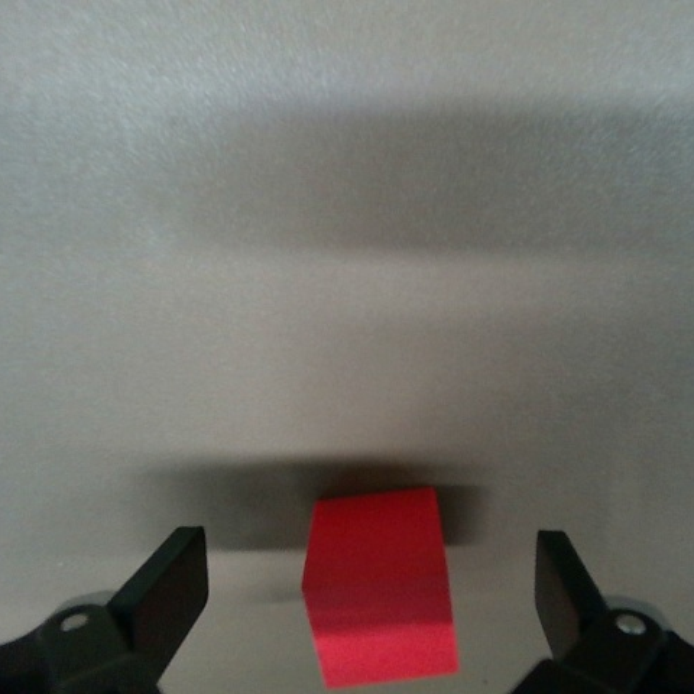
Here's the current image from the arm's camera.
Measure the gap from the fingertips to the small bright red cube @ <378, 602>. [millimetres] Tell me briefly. The small bright red cube @ <378, 602> lies roughly 28 mm from the fingertips.
